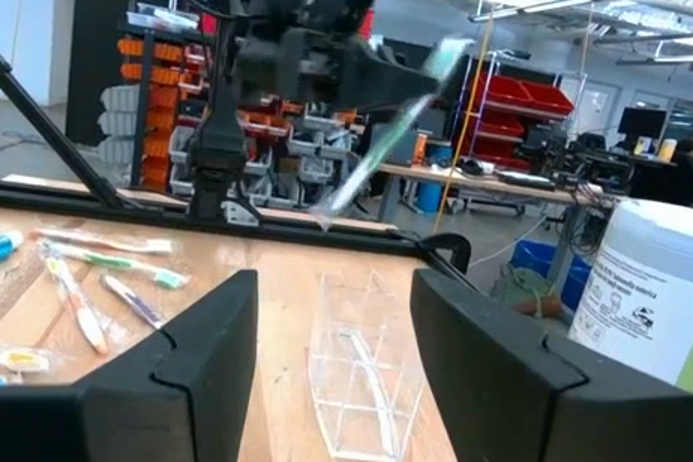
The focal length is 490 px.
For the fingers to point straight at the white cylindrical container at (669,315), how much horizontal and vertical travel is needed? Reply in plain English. Move 20.7 cm right and 9.9 cm down to align with the white cylindrical container at (669,315).
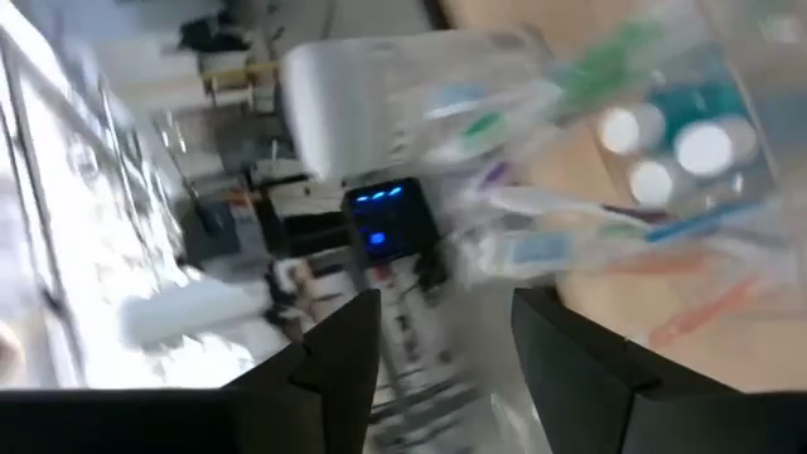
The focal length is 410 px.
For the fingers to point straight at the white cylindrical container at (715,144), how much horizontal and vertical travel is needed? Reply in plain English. Move 11.7 cm right and 3.2 cm up to align with the white cylindrical container at (715,144).
